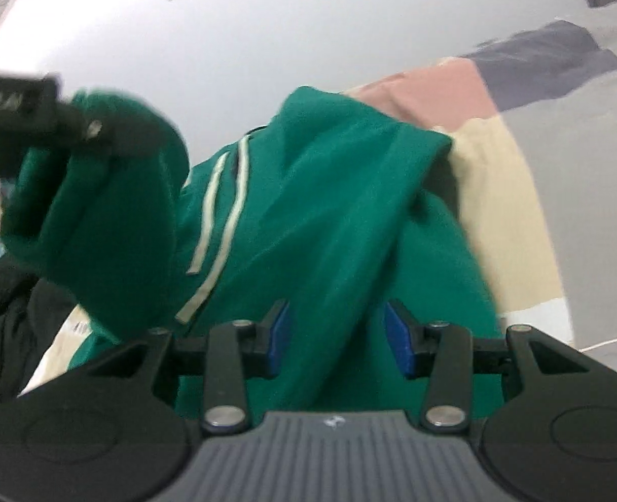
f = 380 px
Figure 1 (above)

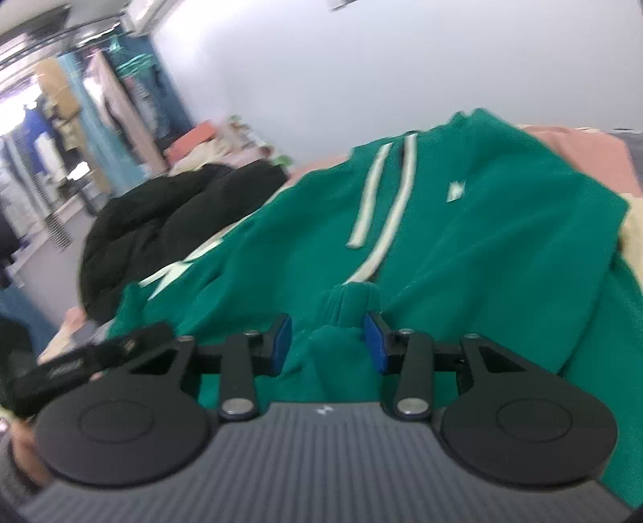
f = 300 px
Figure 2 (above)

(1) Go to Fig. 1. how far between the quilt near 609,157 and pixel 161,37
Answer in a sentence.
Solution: Pixel 161,37 lies at a distance from the quilt near 609,157 of about 183.0 cm.
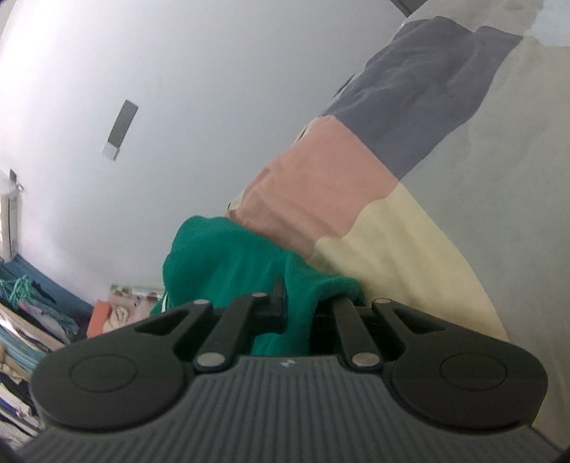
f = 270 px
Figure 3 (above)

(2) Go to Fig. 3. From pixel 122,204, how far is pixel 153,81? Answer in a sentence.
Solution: A string stretched from pixel 122,204 to pixel 153,81 would measure 82.1 cm.
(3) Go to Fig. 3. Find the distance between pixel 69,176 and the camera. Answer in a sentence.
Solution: The camera sees pixel 69,176 at a depth of 130.4 cm.
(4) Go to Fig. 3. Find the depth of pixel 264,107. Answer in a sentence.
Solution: Pixel 264,107 lies at roughly 125.6 cm from the camera.
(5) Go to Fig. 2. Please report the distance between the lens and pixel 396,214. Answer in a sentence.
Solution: Pixel 396,214 has a depth from the camera of 35.1 cm.
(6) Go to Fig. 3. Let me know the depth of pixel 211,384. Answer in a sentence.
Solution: The distance between the lens and pixel 211,384 is 4.8 cm.
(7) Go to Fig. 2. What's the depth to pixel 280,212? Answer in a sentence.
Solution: The estimated depth of pixel 280,212 from the camera is 40.0 cm.
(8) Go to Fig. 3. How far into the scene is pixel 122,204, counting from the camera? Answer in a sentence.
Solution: Pixel 122,204 is at a depth of 148.6 cm.
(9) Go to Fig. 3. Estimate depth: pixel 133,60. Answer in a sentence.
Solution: The depth of pixel 133,60 is 101.2 cm.
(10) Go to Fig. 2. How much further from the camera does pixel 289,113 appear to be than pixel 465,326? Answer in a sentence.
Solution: The difference in camera distance, pixel 289,113 minus pixel 465,326, is 162.5 cm.
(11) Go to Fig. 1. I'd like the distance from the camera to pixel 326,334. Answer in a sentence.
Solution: In camera coordinates, pixel 326,334 has a depth of 21.9 cm.
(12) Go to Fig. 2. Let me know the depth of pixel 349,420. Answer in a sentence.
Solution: Seen from the camera, pixel 349,420 lies at a depth of 5.4 cm.
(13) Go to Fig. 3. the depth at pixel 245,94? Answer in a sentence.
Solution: Pixel 245,94 sits 120.8 cm from the camera.
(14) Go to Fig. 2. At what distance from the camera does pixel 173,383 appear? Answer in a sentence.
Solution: The range from the camera to pixel 173,383 is 6.2 cm.
